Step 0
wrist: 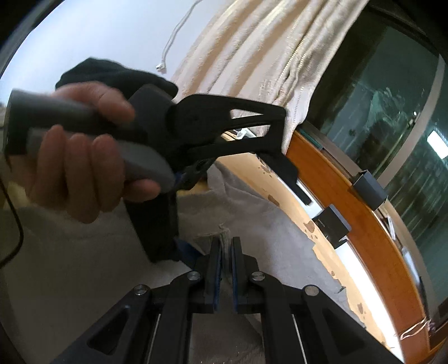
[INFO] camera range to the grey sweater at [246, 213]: 286 mm
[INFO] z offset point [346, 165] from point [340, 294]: 207 mm
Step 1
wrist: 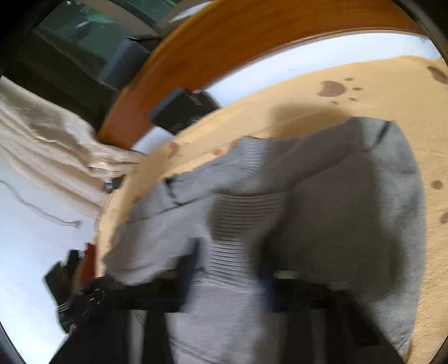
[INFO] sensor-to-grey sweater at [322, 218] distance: 102 mm
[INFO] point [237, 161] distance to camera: 184 mm
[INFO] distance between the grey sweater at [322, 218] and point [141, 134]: 438 mm
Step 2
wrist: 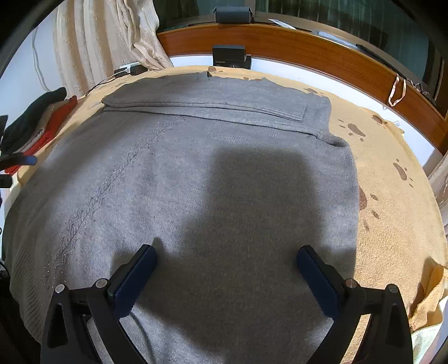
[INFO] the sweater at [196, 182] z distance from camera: 149 mm
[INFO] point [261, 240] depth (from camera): 117 mm
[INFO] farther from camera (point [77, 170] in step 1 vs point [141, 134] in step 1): point [77, 170] in step 1
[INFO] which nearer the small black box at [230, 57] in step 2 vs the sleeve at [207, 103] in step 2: the sleeve
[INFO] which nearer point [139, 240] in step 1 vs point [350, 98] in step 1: point [350, 98] in step 1
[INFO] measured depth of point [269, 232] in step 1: 123 mm
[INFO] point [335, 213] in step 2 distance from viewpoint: 127 mm
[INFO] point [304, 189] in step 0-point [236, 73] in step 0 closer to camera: point [304, 189] in step 0
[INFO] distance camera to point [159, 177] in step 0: 95 mm
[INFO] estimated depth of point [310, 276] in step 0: 257 mm
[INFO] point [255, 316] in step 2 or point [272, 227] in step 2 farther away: point [272, 227] in step 2
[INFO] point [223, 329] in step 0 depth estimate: 130 mm
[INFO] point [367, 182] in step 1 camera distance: 87 mm
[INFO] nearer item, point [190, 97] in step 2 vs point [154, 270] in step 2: point [154, 270] in step 2
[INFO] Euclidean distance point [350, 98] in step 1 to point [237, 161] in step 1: 150 mm
